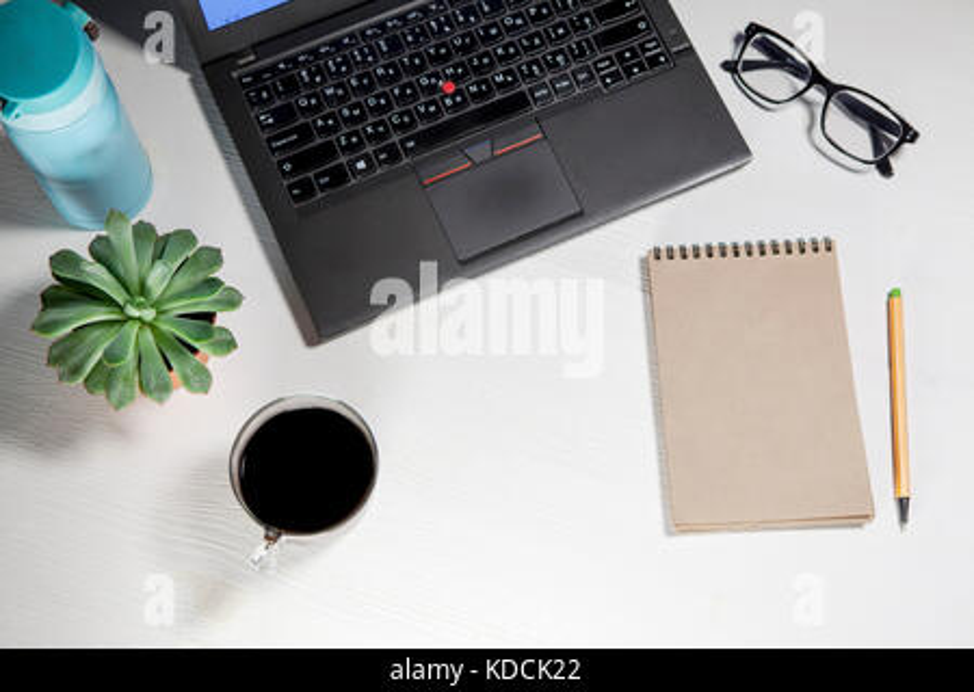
Planning a pinch grasp on the kraft paper notebook cover: how wide is it? Measure in centimetres. Round it. Don't use digits.
Answer:
Thirteen centimetres
Tell me if the glass mug would slide into a 20 centimetres opening without touching the sides.
Answer:
Yes
What's the camera depth reading for the glass mug? Measure in centimetres. Round it. Don't use digits.
Answer:
Ninety-eight centimetres
If I'm looking through this camera, how far away is the spiral binding coil? Measure in centimetres. Round it. Don't use digits.
Answer:
One hundred five centimetres
Please report the distance between the lens and the eyeglasses. Measure in centimetres. Round it. Don't use digits.
Answer:
One hundred ten centimetres
